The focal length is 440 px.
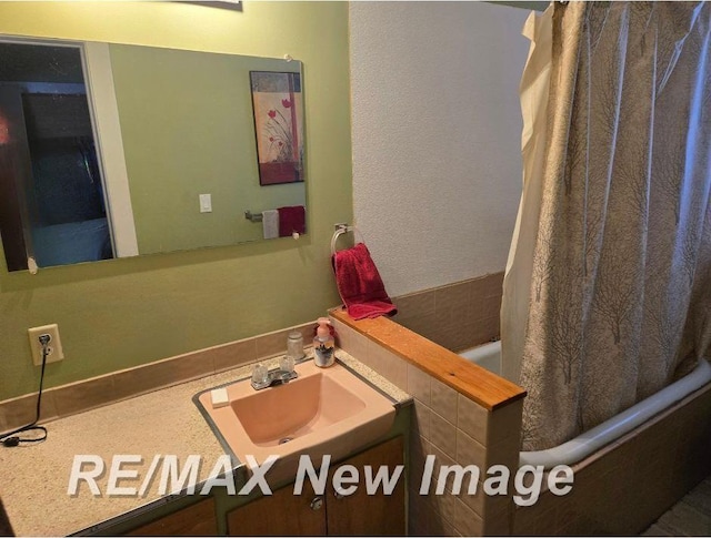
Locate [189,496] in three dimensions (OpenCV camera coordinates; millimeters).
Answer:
(-367, 503, 977)

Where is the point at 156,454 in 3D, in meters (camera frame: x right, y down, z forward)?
(-0.48, 0.45, 1.08)

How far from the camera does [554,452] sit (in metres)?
1.39

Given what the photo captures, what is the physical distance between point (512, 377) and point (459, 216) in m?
0.73

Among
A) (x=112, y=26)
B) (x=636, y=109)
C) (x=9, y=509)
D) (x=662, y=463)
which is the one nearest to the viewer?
(x=9, y=509)

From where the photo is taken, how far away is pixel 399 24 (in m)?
1.58

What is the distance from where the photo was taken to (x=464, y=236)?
1952 millimetres

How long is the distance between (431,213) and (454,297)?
0.40 metres

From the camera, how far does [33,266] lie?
44.6 inches

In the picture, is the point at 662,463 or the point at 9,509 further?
the point at 662,463

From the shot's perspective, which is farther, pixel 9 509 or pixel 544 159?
pixel 544 159

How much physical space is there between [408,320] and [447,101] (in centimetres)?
90

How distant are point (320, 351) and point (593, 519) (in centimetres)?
109

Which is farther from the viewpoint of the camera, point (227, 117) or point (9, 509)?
point (227, 117)

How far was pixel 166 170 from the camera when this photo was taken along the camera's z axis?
126 cm

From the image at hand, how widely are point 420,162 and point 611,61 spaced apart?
2.27 feet

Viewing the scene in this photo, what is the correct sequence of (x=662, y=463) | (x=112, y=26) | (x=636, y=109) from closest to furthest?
(x=112, y=26) → (x=636, y=109) → (x=662, y=463)

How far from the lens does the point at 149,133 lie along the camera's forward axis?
4.02 feet

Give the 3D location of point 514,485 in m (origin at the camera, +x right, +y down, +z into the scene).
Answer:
(0.45, 0.61, 1.24)

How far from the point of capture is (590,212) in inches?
53.5

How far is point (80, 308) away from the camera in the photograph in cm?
122

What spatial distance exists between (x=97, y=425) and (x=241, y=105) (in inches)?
39.2

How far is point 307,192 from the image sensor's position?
150 centimetres
